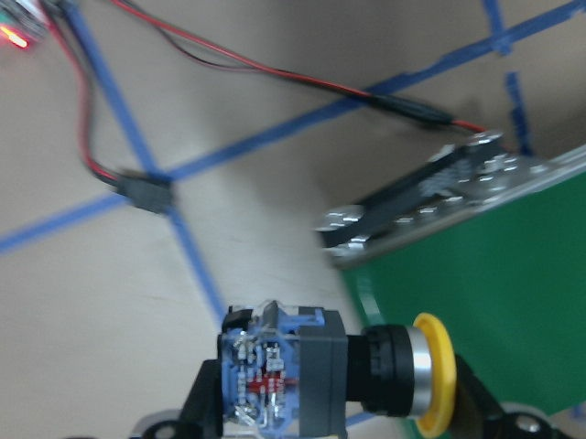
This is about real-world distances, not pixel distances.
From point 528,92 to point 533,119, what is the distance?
18 mm

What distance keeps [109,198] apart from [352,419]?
0.827ft

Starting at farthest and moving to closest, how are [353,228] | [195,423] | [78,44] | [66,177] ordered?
[66,177] → [78,44] → [353,228] → [195,423]

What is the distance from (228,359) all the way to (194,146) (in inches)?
6.94

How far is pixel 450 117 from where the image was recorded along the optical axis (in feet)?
0.926

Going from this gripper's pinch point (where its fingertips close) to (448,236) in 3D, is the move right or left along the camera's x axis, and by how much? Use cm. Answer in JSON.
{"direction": "right", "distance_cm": 7.0}

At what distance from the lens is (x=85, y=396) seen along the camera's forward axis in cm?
32.1

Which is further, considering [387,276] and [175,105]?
[175,105]

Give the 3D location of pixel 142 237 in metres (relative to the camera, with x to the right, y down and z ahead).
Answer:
(-0.105, 0.011, 0.291)

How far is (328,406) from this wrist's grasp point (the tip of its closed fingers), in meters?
0.028

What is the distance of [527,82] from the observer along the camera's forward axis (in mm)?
283

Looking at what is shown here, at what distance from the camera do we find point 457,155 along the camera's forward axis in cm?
25.0

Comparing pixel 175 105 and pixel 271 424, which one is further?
pixel 175 105

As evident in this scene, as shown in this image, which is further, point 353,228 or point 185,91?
point 185,91

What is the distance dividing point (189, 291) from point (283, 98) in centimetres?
14.9

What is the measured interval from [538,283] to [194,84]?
0.236 m

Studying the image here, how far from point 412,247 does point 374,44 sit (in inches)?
5.24

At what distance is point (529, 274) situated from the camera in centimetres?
23.9

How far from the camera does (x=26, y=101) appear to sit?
26.1cm

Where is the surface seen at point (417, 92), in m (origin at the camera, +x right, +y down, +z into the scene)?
(0.080, -0.085, 0.279)

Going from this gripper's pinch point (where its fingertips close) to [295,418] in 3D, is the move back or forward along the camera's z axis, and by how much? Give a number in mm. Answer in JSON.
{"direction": "back", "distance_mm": 25}

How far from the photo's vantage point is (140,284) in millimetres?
300

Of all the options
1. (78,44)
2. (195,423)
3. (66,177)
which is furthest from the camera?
(66,177)

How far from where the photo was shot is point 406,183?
0.799ft

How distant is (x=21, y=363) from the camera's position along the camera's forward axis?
309mm

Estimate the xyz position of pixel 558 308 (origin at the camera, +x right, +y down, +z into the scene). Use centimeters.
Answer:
(15.2, 5.1, 24.6)

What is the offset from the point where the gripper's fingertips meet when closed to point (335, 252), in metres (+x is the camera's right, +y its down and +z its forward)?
(0.009, -0.040, 0.071)
